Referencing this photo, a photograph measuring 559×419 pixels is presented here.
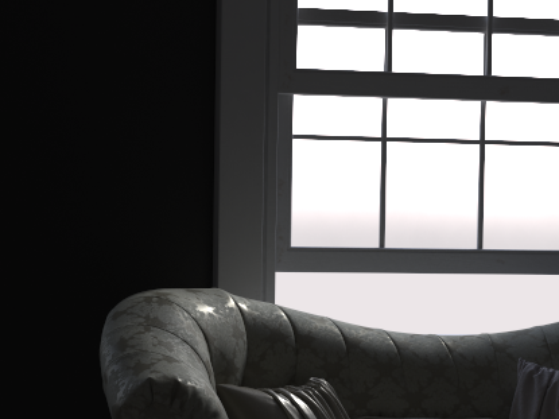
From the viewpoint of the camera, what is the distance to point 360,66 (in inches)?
195

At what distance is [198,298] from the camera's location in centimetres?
403

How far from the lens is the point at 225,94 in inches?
188

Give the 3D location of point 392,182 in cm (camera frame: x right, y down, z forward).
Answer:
(47, -11, 502)

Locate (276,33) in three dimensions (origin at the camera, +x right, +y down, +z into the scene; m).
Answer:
(-0.01, -0.70, 4.84)

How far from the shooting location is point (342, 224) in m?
4.97

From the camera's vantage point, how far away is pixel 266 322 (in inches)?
166

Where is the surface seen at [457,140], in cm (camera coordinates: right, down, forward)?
(74, -28, 508)

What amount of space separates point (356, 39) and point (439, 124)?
0.51m

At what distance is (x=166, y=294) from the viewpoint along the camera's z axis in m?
3.93

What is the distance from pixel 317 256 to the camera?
4.91 meters

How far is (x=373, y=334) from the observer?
442 centimetres

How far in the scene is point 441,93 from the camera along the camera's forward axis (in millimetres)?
4986

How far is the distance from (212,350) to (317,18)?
1.66m

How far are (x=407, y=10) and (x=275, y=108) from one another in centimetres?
69

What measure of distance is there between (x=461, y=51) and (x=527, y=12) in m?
0.33
